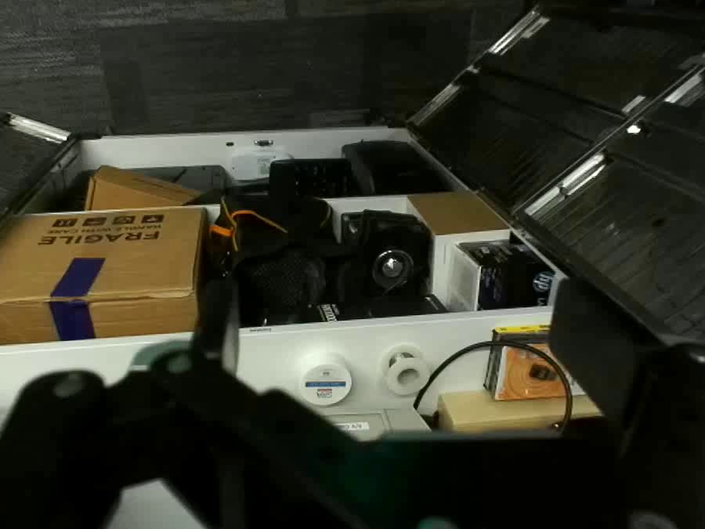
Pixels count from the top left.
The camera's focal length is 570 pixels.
what's the gap in depth from the spot at pixel <669, 461> to the spot at pixel <223, 385>
Use a full sentence.
In this image, the spot at pixel <223, 385> is behind the spot at pixel <669, 461> by roughly 2.1 centimetres.
So how far away from us is the spot at pixel <171, 385> in this picture? Use a full sentence.
Looking through the camera, the spot at pixel <171, 385> is about 10.4 centimetres away.
The spot at pixel <2, 260> — depth? Use a full sentence.
The depth of the spot at pixel <2, 260> is 80.6 centimetres.
Work out how far the spot at pixel <171, 385> is from the spot at pixel <669, 461>. Use a full sentence.
The direct distance between the spot at pixel <171, 385> and the spot at pixel <669, 461> works out to 8.0 centimetres.
Please give distance of the spot at pixel <257, 422> from the spot at pixel <634, 482>. Use a full sentence.
Taking depth into account, the spot at pixel <257, 422> and the spot at pixel <634, 482> are 5.2 centimetres apart.
What is the distance between the spot at pixel <223, 385> and the spot at pixel <2, 260>, measured point to point? Use a full sentence.
Taking depth into account, the spot at pixel <223, 385> and the spot at pixel <2, 260> are 85.5 centimetres apart.
closest to cam between the spot at pixel <634, 482> and the spot at pixel <189, 375>? Use a full sentence.
For the spot at pixel <634, 482> versus the spot at pixel <189, 375>, closer to the camera is the spot at pixel <634, 482>.
